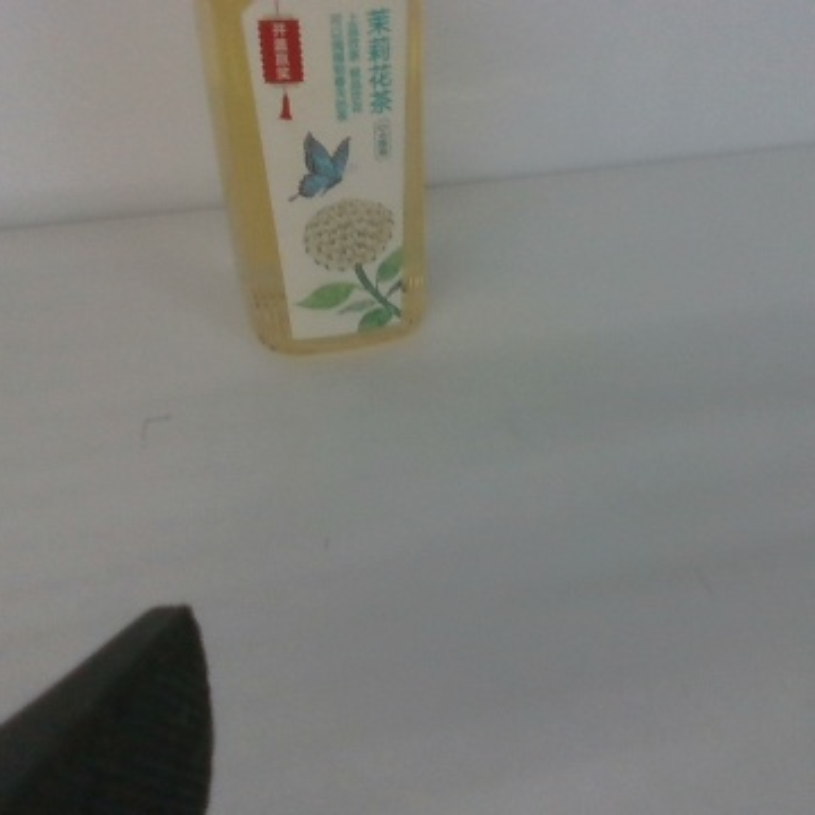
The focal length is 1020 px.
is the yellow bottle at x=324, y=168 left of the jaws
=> yes
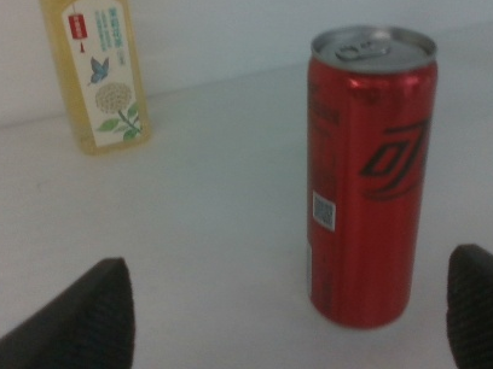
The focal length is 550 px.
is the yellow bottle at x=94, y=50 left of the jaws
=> yes
